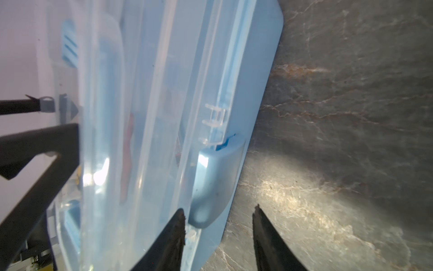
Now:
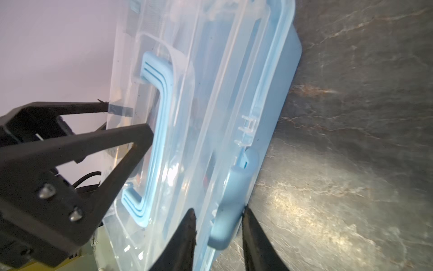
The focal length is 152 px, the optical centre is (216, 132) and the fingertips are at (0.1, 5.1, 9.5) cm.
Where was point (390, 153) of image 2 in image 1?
[390, 141]
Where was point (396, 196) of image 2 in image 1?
[398, 191]
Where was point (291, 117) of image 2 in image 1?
[275, 104]
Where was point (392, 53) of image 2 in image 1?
[392, 16]
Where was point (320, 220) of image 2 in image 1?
[311, 222]
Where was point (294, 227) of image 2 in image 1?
[283, 230]
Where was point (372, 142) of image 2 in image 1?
[369, 128]
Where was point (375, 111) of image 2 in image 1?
[372, 91]
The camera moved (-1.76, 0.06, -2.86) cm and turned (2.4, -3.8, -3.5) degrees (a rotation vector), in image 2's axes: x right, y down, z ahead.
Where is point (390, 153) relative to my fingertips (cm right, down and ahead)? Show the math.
In image 1: (390, 141)
Lens distortion: small
Corrected for the turn = (390, 141) rotated by (-2.4, 3.8, 3.5) degrees = (415, 160)
Shift in x = 415 - 390 = 25 px
Pixels from centre = 415 - 216 = 199 px
Depth = (focal length * move right - pixels from centre * move ahead) / shift = (152 * (-1.76) - 199 * (-2.86)) / 25 = (-267.52 - (-569.14)) / 25 = 301.62 / 25 = 12.1 cm
Right of the camera = (x - centre x) * depth / focal length = (390 - 216) * 12.1 / 152 = 13.9 cm
Down from the camera = (y - centre y) * depth / focal length = (153 - 132) * 12.1 / 152 = 1.7 cm
From the fingertips = (right, down, depth) - fingertips = (13.9, 1.7, 12.1) - (0.1, 5.1, 9.5) = (13.8, -3.4, 2.6) cm
If I closed now, would that point be between the fingertips? no
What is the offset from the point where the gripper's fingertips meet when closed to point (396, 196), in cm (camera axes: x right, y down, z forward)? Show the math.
In image 1: (398, 191)
Lens distortion: small
Corrected for the turn = (398, 191) rotated by (-2.4, 3.8, 3.5) degrees = (424, 217)
Shift in x = 424 - 396 = 28 px
Pixels from centre = 424 - 216 = 208 px
Depth = (focal length * move right - pixels from centre * move ahead) / shift = (152 * (-1.76) - 208 * (-2.86)) / 28 = (-267.52 - (-594.88)) / 28 = 327.36 / 28 = 11.7 cm
Right of the camera ≈ 13.9 cm
Down from the camera ≈ 4.6 cm
From the fingertips = (right, down, depth) - fingertips = (13.9, 4.6, 11.7) - (0.1, 5.1, 9.5) = (13.8, -0.5, 2.2) cm
If I closed now, would that point be between the fingertips? no
